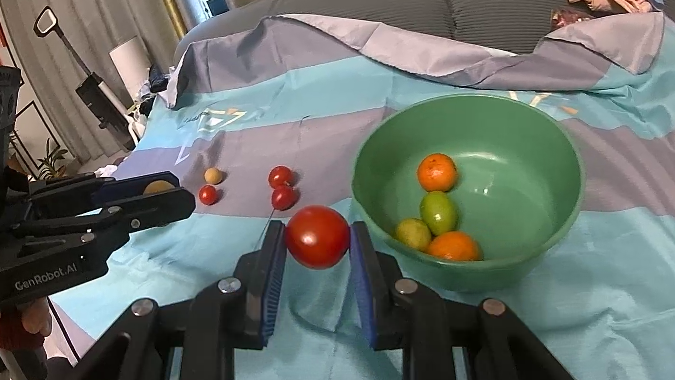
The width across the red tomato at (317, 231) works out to 2.6 cm.
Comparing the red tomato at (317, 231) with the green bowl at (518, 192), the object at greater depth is the green bowl.
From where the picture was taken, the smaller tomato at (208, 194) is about 38.5 cm away.
